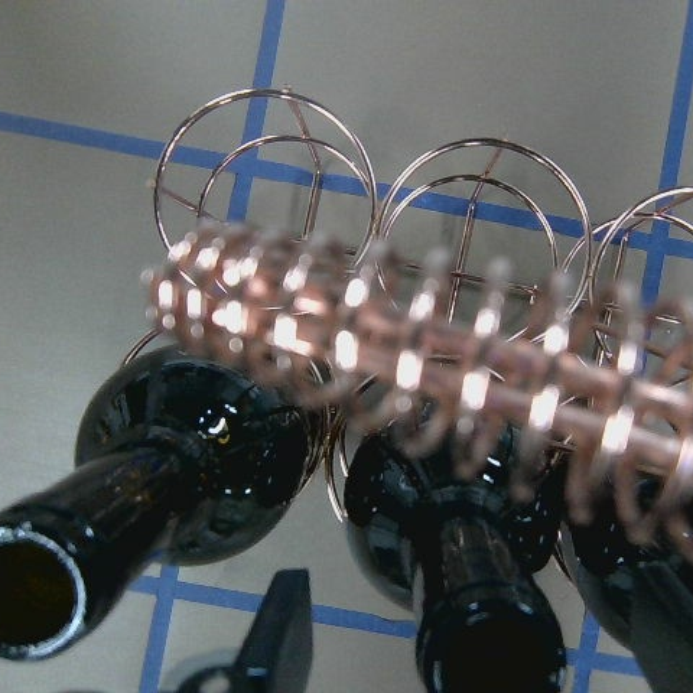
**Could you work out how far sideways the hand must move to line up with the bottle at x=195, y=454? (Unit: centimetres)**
7.4 cm left

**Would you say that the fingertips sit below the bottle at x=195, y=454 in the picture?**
yes

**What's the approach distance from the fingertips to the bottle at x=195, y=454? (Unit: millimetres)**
27 mm

